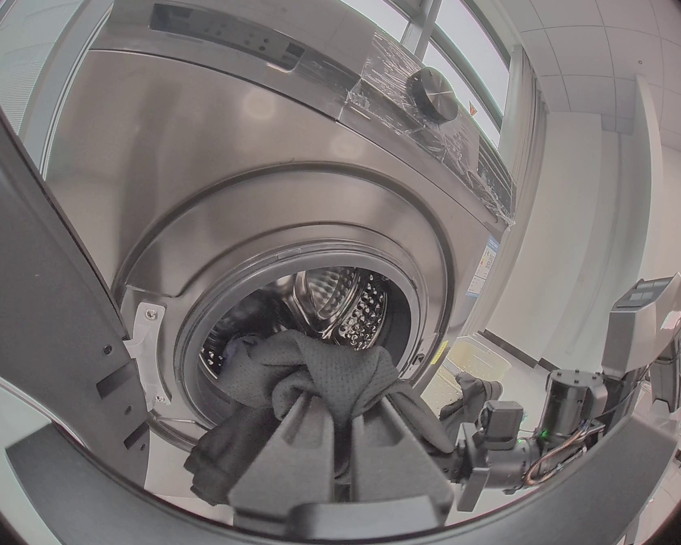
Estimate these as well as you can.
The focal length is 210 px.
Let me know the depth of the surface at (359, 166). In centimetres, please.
16.2cm.

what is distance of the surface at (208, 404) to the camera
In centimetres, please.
20.2cm.

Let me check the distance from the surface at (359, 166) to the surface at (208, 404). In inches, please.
11.9in.

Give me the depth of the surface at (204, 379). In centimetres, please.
23.0cm.

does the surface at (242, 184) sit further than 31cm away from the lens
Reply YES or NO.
NO.

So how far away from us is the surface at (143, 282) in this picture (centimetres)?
12.7cm.

